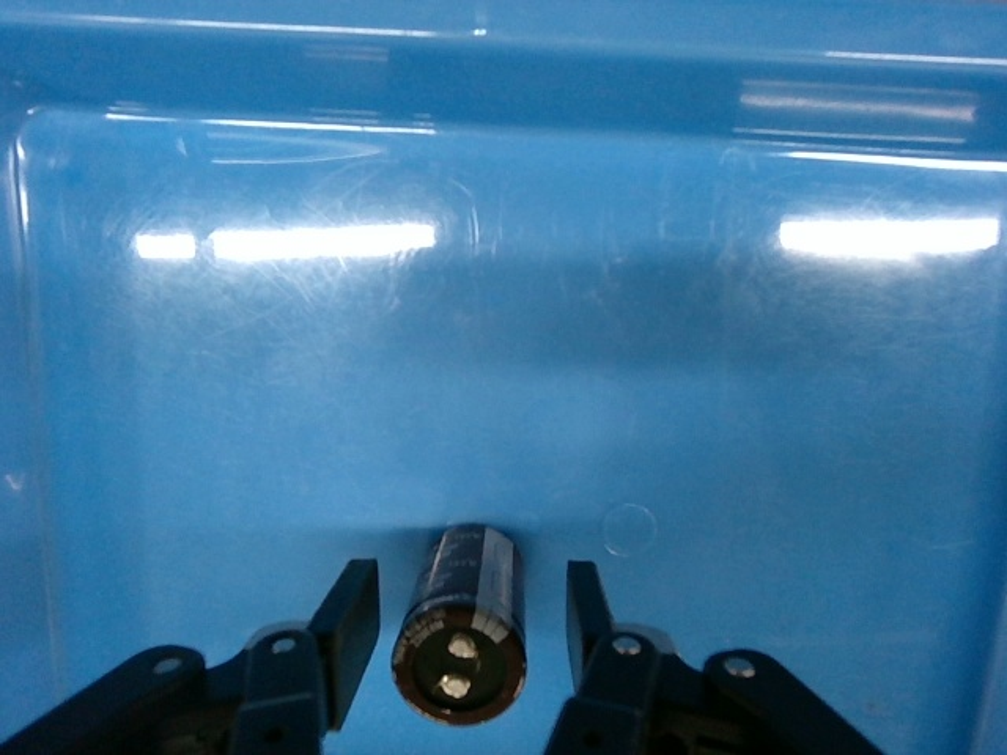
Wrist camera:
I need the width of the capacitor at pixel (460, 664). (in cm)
2.8 cm
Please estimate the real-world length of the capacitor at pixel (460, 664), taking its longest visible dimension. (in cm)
5.1 cm
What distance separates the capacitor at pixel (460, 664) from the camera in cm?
13.5 cm
